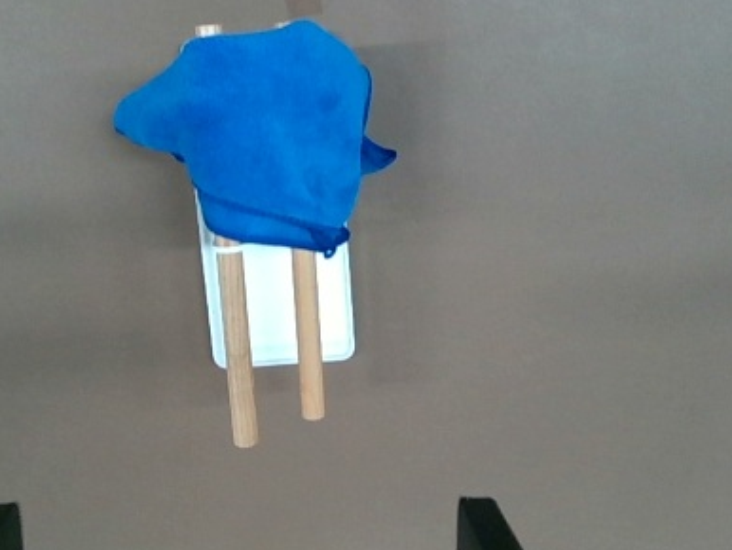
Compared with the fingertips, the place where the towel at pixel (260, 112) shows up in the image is higher.
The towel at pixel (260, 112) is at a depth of 38.1 cm.
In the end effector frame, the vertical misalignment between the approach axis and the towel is 10.6 cm up.
